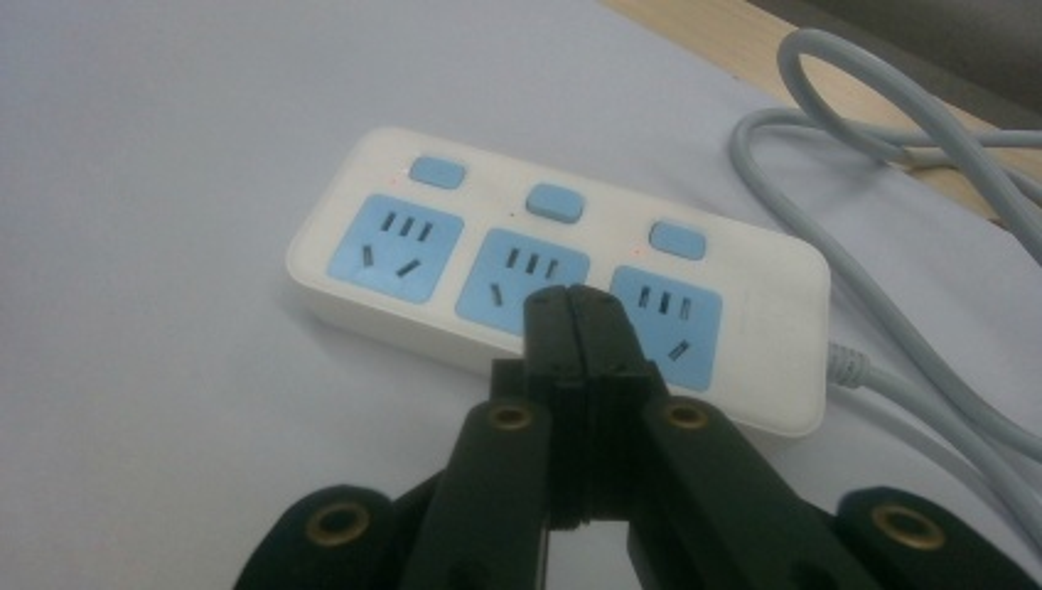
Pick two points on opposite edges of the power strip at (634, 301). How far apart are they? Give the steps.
Physical span ≈ 16.6 cm
Edges: (311, 216), (826, 353)
Apparent span = √((826 − 311)² + (353 − 216)²) = 533 px
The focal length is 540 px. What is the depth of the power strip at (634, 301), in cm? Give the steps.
Depth = focal length × physical span / apparent span = 540 × 16.6 / 533 = 16.8 cm
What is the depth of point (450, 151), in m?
0.190
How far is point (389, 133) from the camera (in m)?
0.193
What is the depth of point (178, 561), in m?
0.149
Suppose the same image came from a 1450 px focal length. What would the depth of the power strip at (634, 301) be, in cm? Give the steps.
Depth = focal length × physical span / apparent span = 1450 × 16.6 / 533 = 45.2 cm
